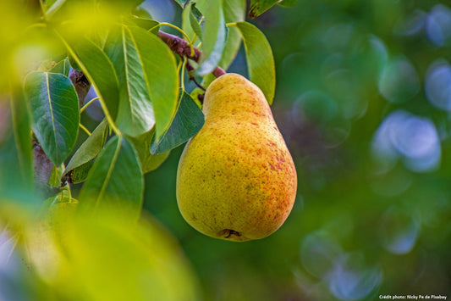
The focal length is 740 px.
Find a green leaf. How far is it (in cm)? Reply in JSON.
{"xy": [157, 75], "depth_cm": 36.6}
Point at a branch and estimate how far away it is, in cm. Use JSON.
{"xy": [185, 50], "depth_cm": 49.8}
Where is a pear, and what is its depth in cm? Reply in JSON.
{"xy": [235, 166], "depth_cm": 43.6}
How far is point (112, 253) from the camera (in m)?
0.250
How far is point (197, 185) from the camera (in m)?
0.442
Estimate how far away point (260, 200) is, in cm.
43.9
